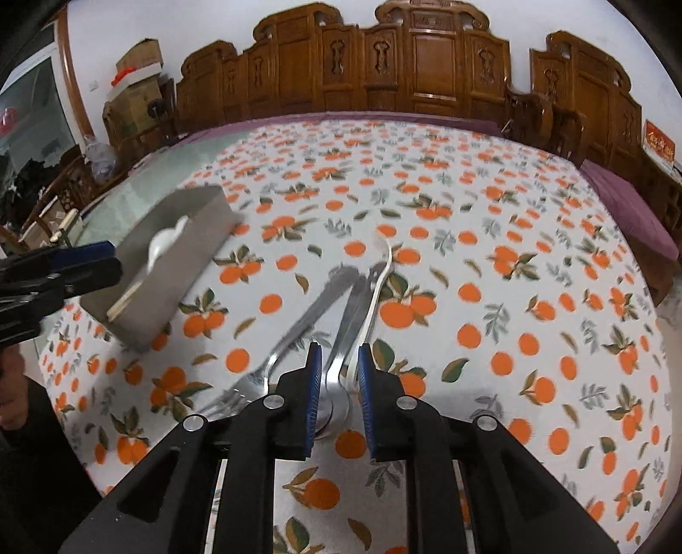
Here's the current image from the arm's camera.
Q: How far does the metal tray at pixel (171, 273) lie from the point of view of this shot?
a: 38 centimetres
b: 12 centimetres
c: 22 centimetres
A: c
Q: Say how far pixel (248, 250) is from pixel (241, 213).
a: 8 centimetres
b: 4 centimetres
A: a
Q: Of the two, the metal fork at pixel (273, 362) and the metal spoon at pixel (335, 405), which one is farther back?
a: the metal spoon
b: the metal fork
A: b
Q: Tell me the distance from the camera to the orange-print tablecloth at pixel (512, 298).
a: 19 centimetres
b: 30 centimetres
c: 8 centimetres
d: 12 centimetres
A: a
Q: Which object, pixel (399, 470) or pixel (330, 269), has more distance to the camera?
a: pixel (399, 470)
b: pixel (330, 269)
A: b
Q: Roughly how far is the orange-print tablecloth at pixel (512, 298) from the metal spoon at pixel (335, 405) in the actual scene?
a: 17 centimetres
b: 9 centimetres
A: a
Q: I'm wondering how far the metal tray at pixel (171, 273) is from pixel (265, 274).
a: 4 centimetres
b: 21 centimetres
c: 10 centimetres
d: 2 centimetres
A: c
